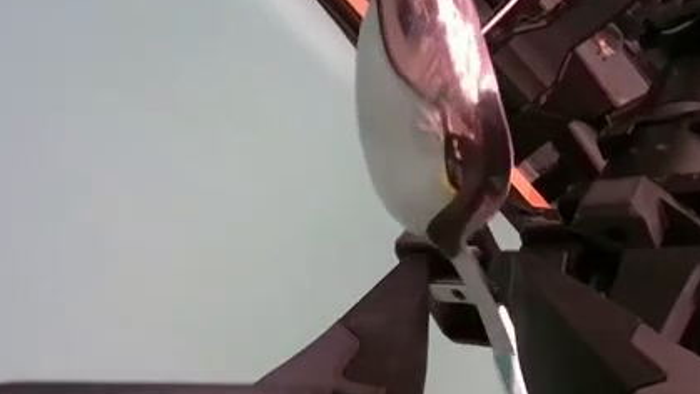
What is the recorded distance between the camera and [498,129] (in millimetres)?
94

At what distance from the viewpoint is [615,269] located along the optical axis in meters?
0.145

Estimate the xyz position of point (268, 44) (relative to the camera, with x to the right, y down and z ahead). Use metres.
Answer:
(-0.070, -0.134, 0.482)

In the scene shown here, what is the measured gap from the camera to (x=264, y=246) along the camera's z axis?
34.8cm

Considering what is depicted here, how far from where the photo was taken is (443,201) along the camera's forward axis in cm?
9.7

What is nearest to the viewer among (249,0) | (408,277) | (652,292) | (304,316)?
(408,277)

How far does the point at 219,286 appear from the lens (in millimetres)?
309

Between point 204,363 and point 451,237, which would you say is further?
point 204,363

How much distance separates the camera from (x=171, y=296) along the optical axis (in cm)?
28.8

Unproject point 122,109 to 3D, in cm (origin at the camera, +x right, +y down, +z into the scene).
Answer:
(-13.3, -5.2, 33.7)

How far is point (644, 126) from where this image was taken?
0.630 ft

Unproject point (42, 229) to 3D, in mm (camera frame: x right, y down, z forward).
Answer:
(-139, 15, 266)

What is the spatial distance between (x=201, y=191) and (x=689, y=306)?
0.918ft

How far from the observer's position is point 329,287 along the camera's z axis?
362 millimetres

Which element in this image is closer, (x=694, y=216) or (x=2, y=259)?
(x=694, y=216)

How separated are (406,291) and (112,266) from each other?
22.8 centimetres

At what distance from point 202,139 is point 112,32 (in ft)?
0.296

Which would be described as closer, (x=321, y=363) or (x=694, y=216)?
(x=321, y=363)

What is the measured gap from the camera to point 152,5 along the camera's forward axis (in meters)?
0.408

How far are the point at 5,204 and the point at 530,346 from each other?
253mm

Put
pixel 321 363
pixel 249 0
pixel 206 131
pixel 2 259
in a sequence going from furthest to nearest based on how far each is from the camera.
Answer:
pixel 249 0 → pixel 206 131 → pixel 2 259 → pixel 321 363

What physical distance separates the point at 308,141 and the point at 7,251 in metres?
0.231

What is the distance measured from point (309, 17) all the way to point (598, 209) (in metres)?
0.473
